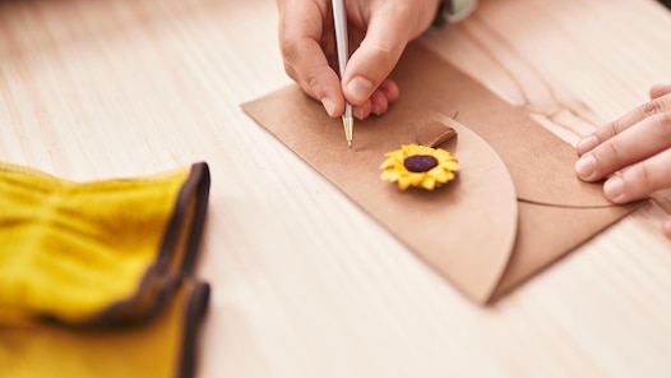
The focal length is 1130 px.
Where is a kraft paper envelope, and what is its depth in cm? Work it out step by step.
Location: (487, 187)
Opposite edges: (258, 98), (591, 236)
Span in the image = √((591 - 258)² + (236 - 98)²) = 360 px
Real span ≈ 15.6 cm
Distance from the camera = focal length · real span / span in the image = 1130 · 15.6 / 360 = 49.0 cm
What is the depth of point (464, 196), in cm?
48.1
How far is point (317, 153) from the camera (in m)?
0.504
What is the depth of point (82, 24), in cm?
58.2
